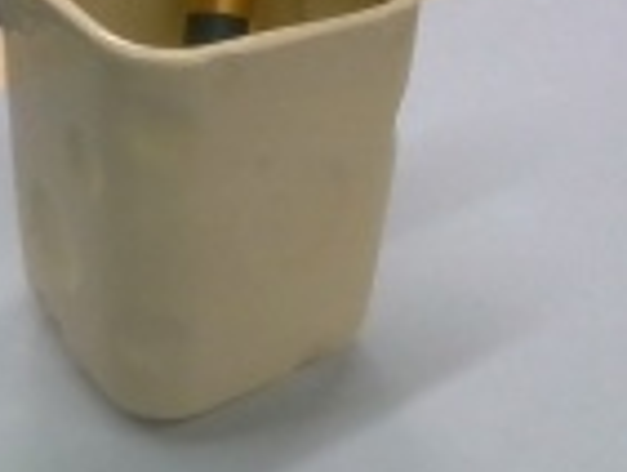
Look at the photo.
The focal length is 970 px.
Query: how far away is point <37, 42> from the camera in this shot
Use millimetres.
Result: It's about 213 millimetres away.
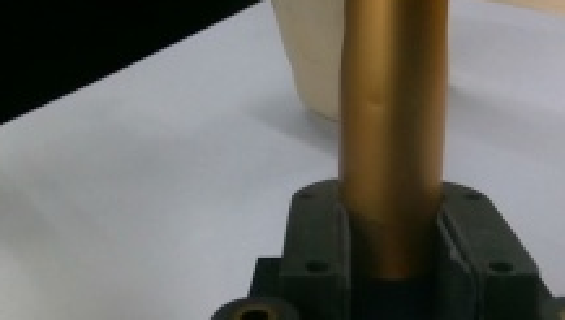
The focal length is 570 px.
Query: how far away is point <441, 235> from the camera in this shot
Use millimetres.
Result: It's about 78 millimetres away.
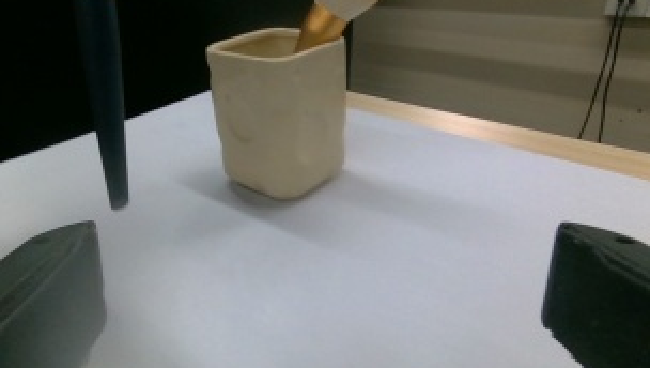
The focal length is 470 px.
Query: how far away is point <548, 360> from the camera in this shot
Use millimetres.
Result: It's about 221 millimetres away.
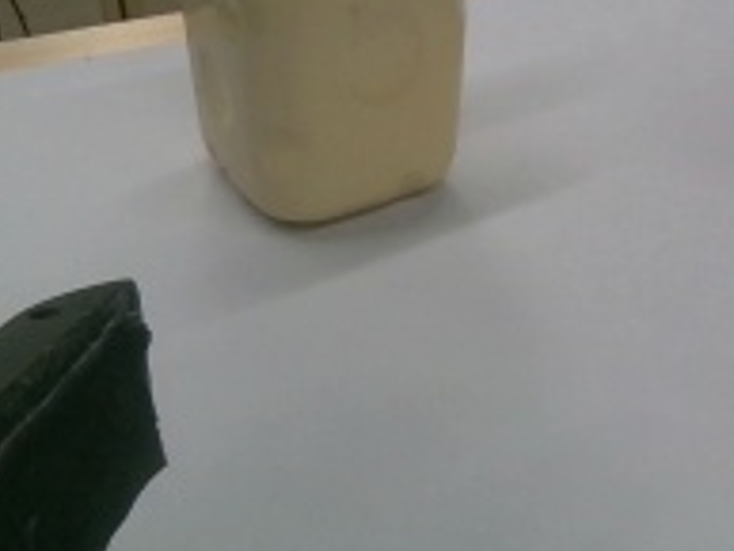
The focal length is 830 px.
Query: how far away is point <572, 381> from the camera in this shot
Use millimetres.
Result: It's about 236 millimetres away.
